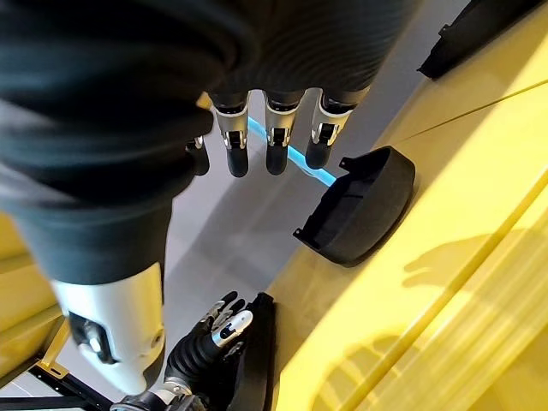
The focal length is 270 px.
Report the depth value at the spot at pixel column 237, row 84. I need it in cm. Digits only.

7.8

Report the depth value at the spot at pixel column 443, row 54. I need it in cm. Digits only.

38.8

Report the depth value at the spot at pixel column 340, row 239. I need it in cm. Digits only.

22.4

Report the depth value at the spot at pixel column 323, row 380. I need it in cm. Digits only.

18.8

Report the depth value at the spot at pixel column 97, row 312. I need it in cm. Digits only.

6.8

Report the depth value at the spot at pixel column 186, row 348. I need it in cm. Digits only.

34.9

